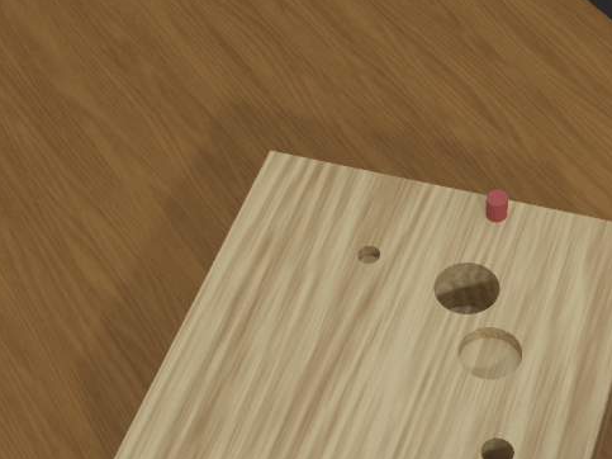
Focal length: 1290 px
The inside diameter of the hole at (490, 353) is 2.9 centimeters.
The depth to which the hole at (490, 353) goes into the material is 0.8 centimeters.
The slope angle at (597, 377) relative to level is 0 degrees.
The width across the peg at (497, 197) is 1.0 centimeters.
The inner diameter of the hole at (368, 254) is 1.1 centimeters.
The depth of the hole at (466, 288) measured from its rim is 3.5 centimeters.
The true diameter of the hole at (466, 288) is 3.0 centimeters.
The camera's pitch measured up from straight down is 40 degrees.
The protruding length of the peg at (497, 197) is 1.2 centimeters.
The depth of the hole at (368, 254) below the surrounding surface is 0.8 centimeters.
